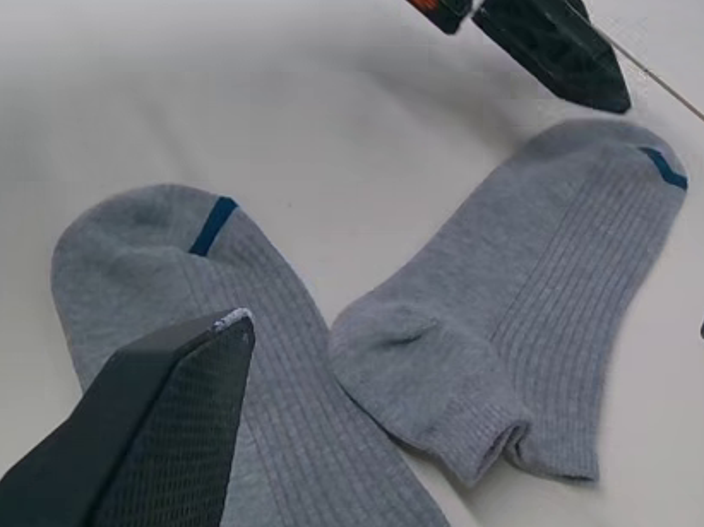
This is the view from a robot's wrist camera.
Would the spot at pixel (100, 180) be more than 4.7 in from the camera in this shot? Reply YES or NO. YES
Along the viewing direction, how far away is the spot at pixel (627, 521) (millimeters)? Around 195 mm
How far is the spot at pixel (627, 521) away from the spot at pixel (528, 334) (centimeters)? Around 6.9 cm
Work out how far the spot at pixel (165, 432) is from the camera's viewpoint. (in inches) Around 2.9 in
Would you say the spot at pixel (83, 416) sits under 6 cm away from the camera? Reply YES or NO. NO
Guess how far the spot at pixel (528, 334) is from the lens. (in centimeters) Around 23.5 cm
